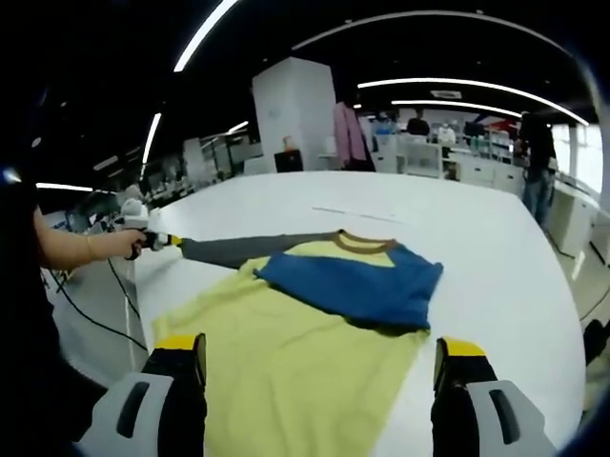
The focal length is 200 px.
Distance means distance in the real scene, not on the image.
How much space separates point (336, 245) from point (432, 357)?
278 millimetres

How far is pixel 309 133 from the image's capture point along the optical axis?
9.076 feet

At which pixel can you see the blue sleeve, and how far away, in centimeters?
(358,286), 29.0 centimeters

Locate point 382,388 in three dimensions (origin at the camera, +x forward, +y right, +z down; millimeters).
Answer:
(154, 65, 141)

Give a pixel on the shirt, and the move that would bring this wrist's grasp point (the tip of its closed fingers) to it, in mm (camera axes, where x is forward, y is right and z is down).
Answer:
[315, 324], offset (120, -13, 47)

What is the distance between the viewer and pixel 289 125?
2.680m

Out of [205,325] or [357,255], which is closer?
[205,325]

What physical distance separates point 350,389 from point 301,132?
3103 mm

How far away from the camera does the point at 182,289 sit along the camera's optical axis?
34.7 cm

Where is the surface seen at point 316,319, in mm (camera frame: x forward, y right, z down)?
(255, 1, 99)

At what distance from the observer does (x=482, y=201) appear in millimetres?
539

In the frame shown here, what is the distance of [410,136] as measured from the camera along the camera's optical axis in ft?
6.174

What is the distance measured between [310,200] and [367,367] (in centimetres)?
62.5

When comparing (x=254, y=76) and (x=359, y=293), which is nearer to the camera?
(x=359, y=293)

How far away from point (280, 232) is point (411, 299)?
0.371 metres

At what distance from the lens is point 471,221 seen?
0.426 meters

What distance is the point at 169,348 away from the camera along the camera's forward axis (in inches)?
2.80

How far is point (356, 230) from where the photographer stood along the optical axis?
1.528 feet

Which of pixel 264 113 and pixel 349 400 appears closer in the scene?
pixel 349 400
